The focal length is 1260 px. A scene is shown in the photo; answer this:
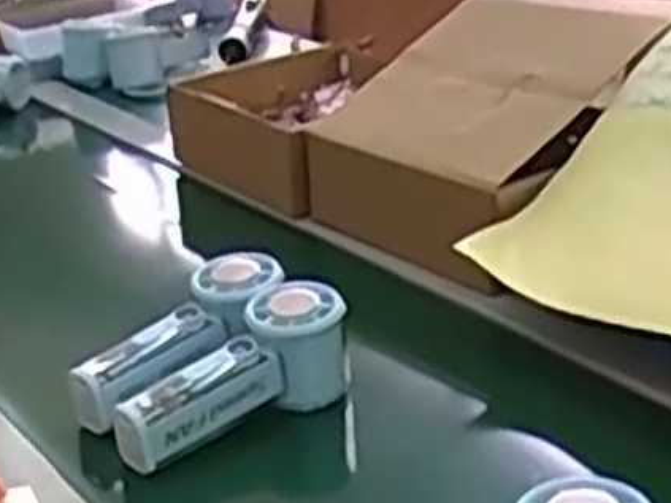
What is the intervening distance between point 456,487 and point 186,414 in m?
0.22

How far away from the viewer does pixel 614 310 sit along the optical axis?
702 millimetres

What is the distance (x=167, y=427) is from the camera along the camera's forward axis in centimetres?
67.6

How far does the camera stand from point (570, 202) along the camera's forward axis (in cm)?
81.3

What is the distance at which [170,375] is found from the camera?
708mm

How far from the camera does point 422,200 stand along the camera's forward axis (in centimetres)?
85.6

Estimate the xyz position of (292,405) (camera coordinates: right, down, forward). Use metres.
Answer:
(-0.025, 0.090, 0.736)

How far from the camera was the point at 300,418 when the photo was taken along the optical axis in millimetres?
743

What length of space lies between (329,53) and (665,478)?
52.9 centimetres

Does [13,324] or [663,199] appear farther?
[13,324]

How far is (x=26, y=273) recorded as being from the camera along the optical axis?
1539 millimetres

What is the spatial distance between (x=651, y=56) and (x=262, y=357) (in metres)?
0.34

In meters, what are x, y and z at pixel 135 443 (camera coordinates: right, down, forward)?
(-0.108, 0.104, 0.673)

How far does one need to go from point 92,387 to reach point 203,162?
0.41m

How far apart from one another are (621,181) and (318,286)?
0.20 metres

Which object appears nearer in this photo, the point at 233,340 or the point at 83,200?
the point at 233,340

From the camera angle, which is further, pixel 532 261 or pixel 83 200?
pixel 83 200

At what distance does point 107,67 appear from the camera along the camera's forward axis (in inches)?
53.81

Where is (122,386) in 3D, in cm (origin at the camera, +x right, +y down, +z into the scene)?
(-12.2, 7.8, 71.7)

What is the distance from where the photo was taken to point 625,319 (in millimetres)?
688

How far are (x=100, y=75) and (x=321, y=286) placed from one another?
706 millimetres
